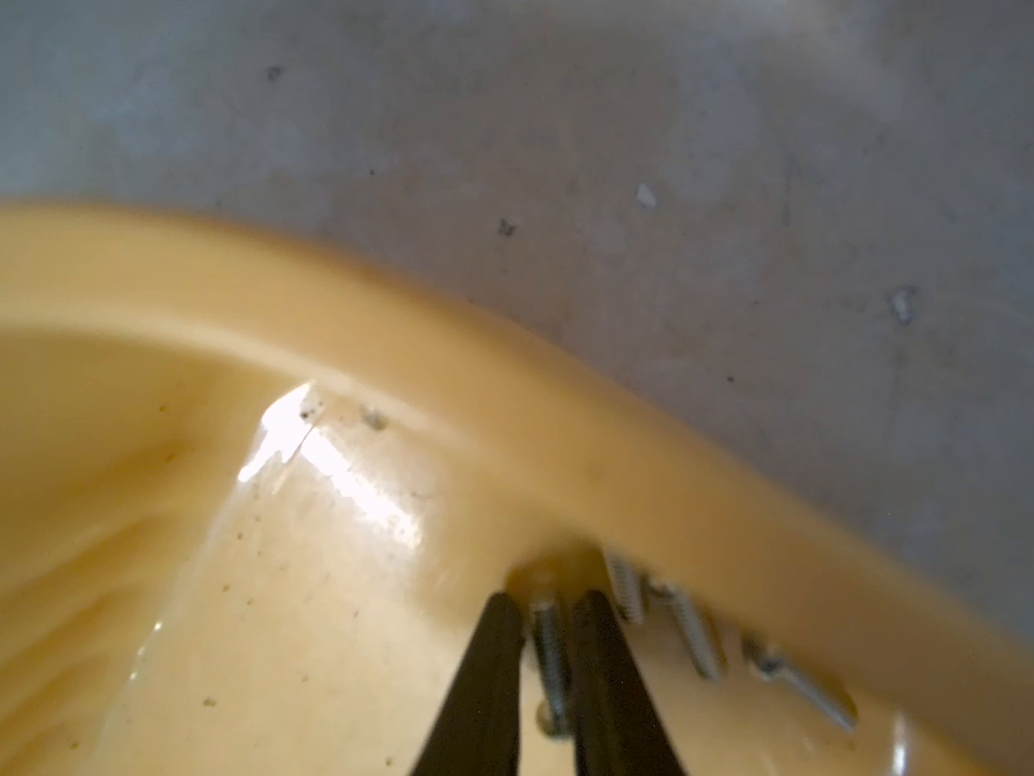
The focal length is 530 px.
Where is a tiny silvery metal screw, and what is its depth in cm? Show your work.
Pixel: (767, 661)
Edge pixels: (741, 644), (856, 724)
Span in the image = √((856 - 741)² + (724 - 644)²) = 140 px
Actual span ≈ 2.4 cm
Depth = focal length × actual span / span in the image = 530 × 2.4 / 140 = 9.1 cm
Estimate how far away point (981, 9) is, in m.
0.08
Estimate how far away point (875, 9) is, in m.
0.08
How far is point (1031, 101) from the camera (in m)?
0.08
